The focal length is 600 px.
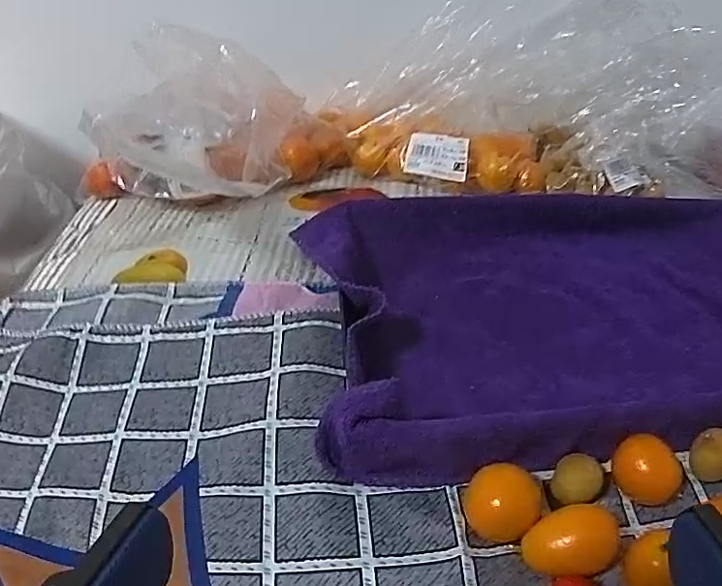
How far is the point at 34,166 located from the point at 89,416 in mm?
448

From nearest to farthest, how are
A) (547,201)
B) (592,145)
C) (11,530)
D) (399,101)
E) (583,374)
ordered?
(11,530), (583,374), (547,201), (592,145), (399,101)

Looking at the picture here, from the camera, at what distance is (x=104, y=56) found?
0.547 metres

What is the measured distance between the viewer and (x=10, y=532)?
0.239 metres

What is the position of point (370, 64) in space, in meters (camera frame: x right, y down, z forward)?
(0.006, -0.216, 0.536)

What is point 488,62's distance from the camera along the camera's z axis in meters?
0.481

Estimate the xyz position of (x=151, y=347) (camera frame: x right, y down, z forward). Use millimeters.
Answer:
(-129, 31, 349)

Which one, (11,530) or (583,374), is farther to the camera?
(583,374)

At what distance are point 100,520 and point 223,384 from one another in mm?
104

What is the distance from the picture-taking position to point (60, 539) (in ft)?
0.791

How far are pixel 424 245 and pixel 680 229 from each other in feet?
0.683

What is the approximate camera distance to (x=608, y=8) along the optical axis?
477 millimetres

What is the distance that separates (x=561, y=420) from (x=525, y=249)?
0.622 feet

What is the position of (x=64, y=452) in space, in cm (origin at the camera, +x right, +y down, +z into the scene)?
(-16.1, 8.2, 28.4)

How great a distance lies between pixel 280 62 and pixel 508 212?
0.282m

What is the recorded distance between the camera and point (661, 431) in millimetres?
256

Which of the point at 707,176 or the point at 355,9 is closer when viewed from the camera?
the point at 707,176

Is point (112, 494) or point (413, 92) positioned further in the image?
point (413, 92)

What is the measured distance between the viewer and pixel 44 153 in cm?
61.2

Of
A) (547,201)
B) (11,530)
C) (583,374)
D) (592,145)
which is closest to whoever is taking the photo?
(11,530)

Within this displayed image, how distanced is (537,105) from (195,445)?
1.287ft

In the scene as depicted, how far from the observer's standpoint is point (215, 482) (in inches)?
10.51

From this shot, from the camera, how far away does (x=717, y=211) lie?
41.6cm
